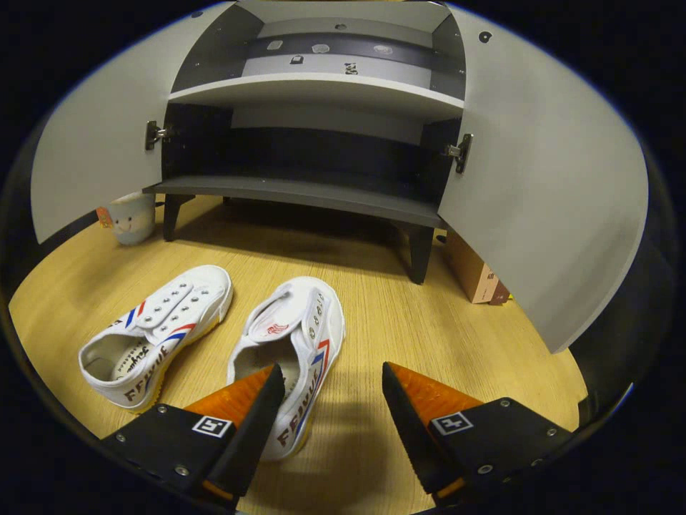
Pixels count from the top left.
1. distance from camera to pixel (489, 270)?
0.287 metres.
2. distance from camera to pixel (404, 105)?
0.322 metres.
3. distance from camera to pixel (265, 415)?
0.085 metres.
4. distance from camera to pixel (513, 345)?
0.245 metres.
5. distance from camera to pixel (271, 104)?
0.413 metres.
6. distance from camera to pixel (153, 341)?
0.131 metres.
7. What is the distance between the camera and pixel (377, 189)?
0.375 metres.
